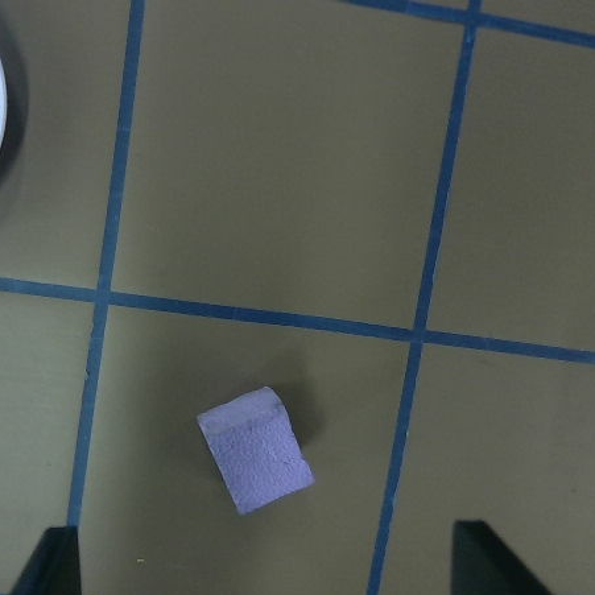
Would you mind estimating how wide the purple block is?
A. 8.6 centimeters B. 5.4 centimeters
B. 5.4 centimeters
